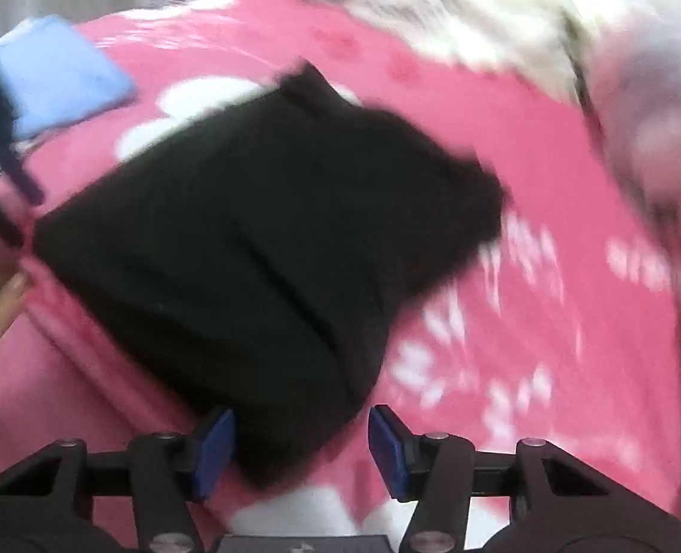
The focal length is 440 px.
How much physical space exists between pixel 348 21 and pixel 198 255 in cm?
60.3

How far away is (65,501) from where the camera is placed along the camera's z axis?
2.18 inches

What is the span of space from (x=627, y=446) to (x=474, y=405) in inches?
4.16

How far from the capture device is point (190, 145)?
0.334 m

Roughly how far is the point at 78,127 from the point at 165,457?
1.332 feet

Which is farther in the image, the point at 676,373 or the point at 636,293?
the point at 636,293

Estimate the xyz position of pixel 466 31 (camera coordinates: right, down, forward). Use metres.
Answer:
(0.204, -0.387, 0.608)

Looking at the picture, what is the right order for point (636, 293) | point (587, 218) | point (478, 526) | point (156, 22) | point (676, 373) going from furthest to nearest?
point (156, 22) > point (587, 218) > point (636, 293) > point (676, 373) > point (478, 526)

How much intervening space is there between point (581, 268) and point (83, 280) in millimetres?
350

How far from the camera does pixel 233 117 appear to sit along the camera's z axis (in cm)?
36.6

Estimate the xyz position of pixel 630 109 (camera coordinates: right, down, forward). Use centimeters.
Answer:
(30.6, -17.8, 36.9)

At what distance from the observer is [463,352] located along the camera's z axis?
0.247m

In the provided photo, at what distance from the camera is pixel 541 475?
0.071m

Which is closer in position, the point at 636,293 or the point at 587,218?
the point at 636,293

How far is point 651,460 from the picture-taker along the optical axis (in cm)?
20.3

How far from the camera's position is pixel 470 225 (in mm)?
287

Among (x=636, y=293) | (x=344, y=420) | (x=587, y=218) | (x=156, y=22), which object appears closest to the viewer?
(x=344, y=420)

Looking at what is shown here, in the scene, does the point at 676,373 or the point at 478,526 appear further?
the point at 676,373

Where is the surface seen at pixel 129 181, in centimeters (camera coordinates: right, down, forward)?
(-15.4, -7.3, 29.8)

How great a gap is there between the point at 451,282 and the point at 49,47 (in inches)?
21.58

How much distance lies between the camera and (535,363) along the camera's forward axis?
24.5 centimetres

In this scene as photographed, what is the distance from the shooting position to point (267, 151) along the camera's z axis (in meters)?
0.328

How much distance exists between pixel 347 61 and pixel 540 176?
0.979 feet
